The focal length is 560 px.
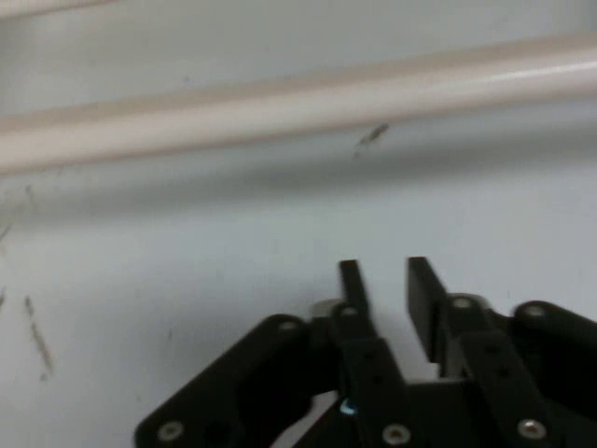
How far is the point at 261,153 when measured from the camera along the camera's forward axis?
0.878ft

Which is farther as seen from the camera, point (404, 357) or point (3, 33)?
point (3, 33)

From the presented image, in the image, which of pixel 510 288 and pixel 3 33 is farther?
pixel 3 33

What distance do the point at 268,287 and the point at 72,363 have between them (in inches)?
3.63

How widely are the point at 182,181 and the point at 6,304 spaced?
0.320ft

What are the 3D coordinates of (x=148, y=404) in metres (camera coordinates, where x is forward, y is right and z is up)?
(0.240, -0.063, -0.077)

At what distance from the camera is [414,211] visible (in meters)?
0.248

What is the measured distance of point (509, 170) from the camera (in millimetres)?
248

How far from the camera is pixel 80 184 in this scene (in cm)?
27.5

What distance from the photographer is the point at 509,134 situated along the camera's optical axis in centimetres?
25.4

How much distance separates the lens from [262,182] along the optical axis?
0.862 ft

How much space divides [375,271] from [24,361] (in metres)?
0.160

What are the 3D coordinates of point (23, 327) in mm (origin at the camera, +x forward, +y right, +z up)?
(258, -124, -47)

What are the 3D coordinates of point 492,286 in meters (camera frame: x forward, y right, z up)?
(0.233, 0.080, -0.026)

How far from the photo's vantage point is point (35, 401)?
0.247m

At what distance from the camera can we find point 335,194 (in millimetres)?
256

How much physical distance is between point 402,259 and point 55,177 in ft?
0.560

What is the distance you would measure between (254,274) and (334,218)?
4.4 cm

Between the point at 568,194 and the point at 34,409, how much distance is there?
0.810 feet

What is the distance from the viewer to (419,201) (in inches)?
9.82
